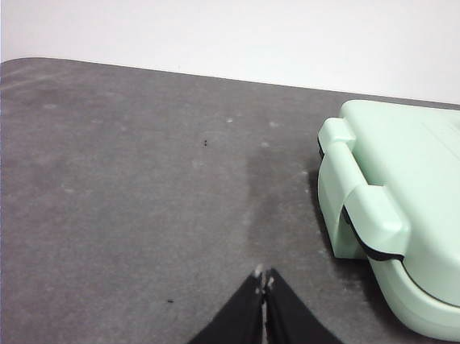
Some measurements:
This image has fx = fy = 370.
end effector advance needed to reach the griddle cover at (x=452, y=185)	13.6 centimeters
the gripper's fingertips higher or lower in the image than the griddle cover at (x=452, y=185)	lower
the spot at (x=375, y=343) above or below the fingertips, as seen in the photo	below
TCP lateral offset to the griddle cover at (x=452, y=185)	12.9 centimeters to the right
